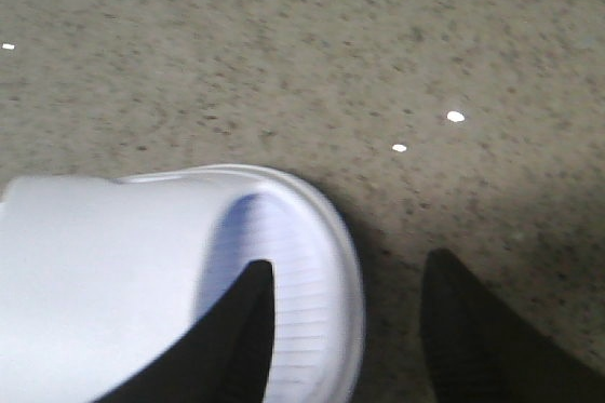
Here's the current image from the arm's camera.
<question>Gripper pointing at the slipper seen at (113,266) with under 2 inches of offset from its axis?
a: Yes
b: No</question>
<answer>b</answer>
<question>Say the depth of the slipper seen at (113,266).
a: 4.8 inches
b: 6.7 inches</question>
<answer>b</answer>
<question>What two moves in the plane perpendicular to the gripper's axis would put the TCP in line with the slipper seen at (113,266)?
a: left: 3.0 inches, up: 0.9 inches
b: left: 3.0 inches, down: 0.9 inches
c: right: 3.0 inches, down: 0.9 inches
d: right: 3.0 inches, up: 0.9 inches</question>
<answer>b</answer>
